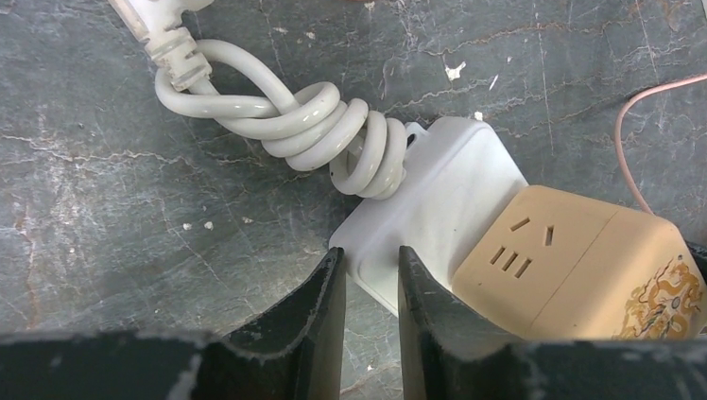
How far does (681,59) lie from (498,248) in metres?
0.20

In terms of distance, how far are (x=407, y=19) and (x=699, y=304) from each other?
0.14 metres

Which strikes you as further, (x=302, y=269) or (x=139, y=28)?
(x=302, y=269)

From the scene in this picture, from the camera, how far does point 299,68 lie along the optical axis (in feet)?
0.49

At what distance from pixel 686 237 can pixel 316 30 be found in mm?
307

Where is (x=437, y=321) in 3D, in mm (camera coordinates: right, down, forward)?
(17, 24, 81)

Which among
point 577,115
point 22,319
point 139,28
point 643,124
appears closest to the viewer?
point 139,28

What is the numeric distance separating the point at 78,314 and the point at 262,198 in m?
0.07

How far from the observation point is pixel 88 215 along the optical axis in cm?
13.5

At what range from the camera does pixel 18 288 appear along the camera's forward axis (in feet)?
0.43

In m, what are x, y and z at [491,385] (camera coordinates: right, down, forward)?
(0.013, 0.017, 0.037)

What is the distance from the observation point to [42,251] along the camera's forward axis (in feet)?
0.43

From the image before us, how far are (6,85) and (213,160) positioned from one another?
5.8cm

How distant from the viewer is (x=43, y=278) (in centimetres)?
13.4

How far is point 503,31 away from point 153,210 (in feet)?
0.53

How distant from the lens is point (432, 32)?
0.17 metres

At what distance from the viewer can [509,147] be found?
0.20m

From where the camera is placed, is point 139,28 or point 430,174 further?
point 430,174

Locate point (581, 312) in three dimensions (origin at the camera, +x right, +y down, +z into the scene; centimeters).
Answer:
(6.4, 3.2, 11.1)

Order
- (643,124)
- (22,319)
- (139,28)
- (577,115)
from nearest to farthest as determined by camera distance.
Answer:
1. (139,28)
2. (22,319)
3. (577,115)
4. (643,124)

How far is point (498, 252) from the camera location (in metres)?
0.15

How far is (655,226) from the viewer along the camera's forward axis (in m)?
0.11

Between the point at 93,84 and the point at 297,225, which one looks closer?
the point at 93,84
